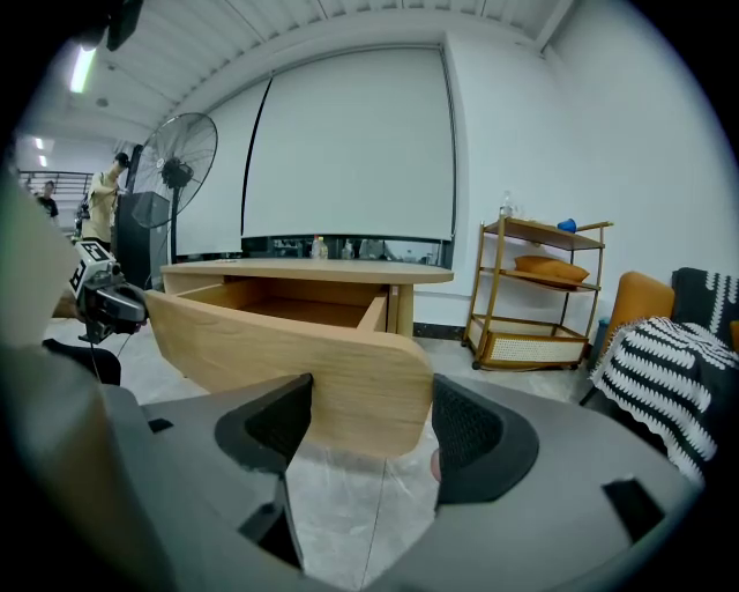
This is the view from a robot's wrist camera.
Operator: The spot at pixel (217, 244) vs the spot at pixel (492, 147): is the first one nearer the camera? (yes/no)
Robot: No
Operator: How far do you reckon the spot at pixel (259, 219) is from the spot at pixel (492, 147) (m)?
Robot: 1.754 metres
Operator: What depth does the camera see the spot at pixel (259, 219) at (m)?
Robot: 1.271 metres
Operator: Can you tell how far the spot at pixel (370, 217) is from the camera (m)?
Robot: 1.137 metres
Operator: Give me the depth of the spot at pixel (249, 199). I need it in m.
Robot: 1.250 metres
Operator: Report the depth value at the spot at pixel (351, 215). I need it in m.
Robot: 1.153 metres
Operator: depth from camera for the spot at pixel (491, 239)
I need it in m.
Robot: 0.842 metres
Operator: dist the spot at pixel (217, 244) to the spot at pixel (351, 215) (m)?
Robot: 1.419 metres
